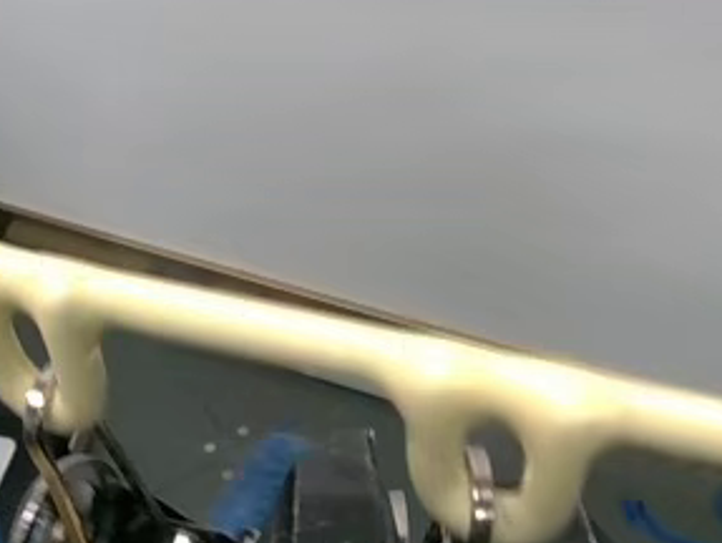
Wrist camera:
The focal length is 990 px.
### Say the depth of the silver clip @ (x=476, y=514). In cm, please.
About 7 cm.

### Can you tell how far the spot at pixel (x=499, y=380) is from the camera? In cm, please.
About 7 cm.

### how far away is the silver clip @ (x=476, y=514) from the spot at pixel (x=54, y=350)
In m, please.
About 0.04 m.

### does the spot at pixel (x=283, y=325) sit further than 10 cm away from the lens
No.

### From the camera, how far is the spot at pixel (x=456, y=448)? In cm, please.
About 7 cm.

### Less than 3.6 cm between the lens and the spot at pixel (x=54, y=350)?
No.

